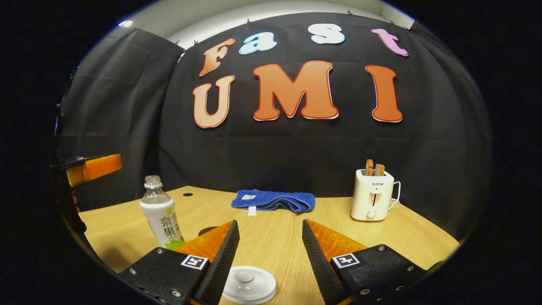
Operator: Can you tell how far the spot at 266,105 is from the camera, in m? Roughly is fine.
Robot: 0.59 metres
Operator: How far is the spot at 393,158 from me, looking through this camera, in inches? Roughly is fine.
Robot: 17 inches
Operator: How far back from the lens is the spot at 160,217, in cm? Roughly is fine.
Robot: 15 centimetres
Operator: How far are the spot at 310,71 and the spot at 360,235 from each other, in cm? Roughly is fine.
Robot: 65 centimetres
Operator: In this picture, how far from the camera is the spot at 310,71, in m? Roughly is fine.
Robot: 0.51 metres
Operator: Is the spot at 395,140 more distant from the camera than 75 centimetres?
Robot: no
